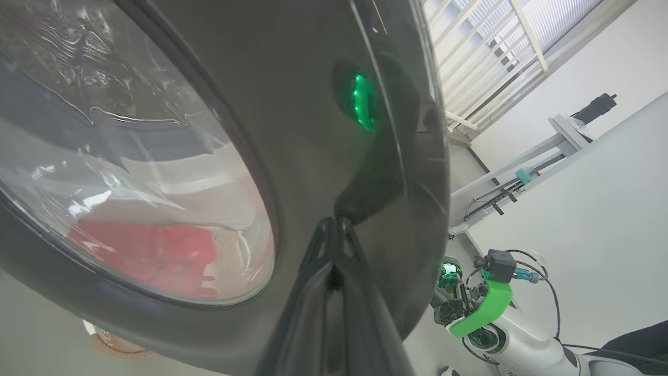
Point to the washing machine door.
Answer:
(313, 130)

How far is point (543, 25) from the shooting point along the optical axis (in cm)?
183.4

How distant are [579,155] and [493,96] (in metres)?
1.583

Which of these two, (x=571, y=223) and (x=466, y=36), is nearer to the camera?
(x=571, y=223)

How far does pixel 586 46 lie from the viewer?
1892mm

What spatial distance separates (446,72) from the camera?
1949mm

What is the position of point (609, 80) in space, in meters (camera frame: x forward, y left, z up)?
(1.758, -2.054, 0.897)

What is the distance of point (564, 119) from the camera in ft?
3.881

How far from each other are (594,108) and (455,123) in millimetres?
1297

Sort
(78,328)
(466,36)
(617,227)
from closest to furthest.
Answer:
(78,328) < (617,227) < (466,36)

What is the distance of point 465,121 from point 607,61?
1.084m

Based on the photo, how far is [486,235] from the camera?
137.9 cm

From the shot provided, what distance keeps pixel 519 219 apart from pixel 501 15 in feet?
4.865

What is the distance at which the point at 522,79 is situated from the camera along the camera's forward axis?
2.224 m

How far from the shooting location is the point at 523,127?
221.2 centimetres

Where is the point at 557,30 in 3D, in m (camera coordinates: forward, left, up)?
(1.938, -1.813, 1.391)

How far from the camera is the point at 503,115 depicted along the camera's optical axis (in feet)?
7.700

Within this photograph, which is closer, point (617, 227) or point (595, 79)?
point (617, 227)
